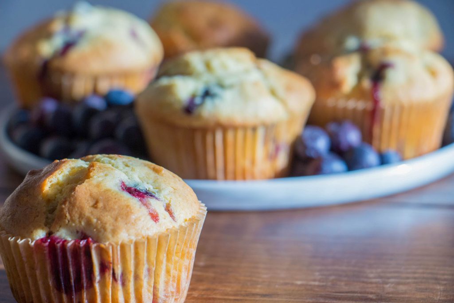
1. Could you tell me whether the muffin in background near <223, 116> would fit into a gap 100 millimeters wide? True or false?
true
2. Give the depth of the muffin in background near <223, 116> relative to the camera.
approx. 344 millimeters
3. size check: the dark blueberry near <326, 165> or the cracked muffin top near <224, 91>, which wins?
the cracked muffin top
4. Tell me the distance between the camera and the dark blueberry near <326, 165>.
approx. 353 millimeters
